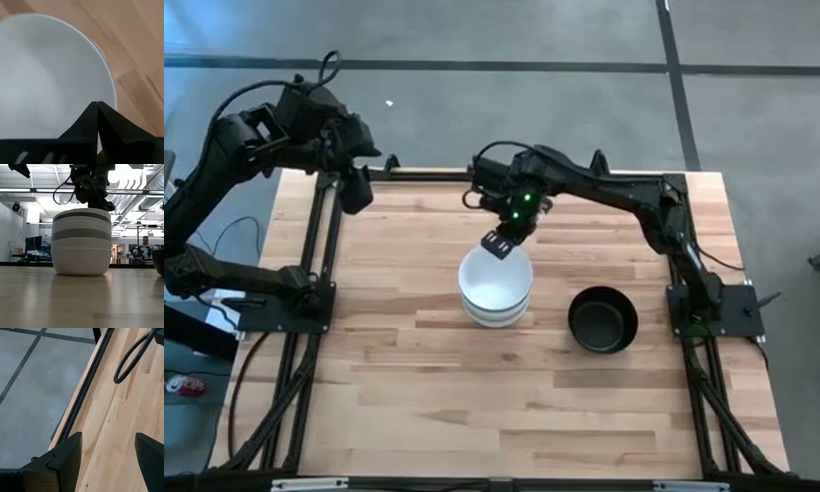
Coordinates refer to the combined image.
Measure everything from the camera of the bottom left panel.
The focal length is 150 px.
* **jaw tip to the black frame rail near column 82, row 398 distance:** 43.0 cm
